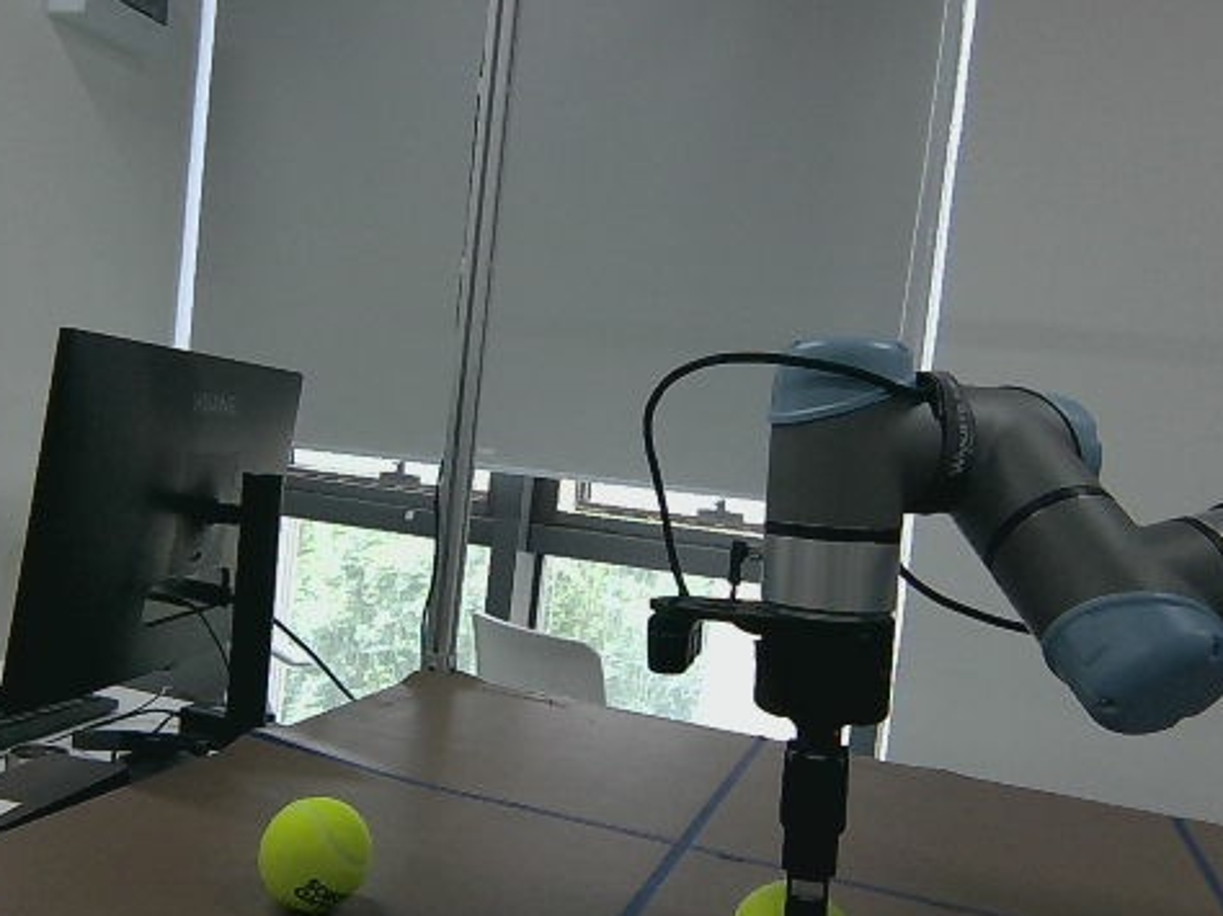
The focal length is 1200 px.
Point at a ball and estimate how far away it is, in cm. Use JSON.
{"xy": [316, 839], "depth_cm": 72.0}
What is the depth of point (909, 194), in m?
2.390
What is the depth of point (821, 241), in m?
2.455
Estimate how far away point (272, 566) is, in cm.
121.8
